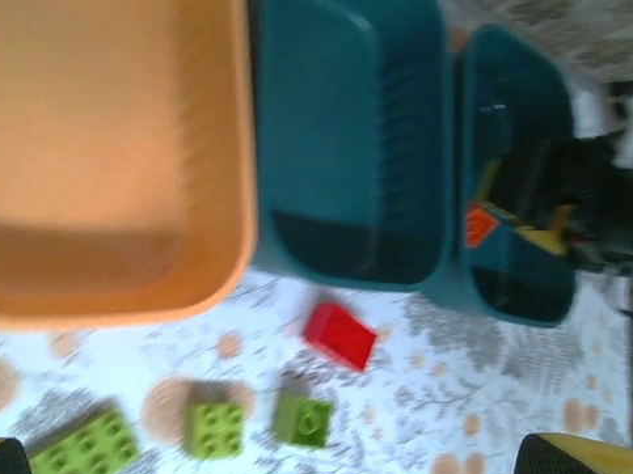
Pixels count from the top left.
If I pad the canvas so the lime green brick near [71, 468] ends up centred, which side needs the extra padding, left or right? -> left
If this photo were flipped top-to-bottom, on which side of centre would the orange tub near [66, 98] be: right or left? -> left
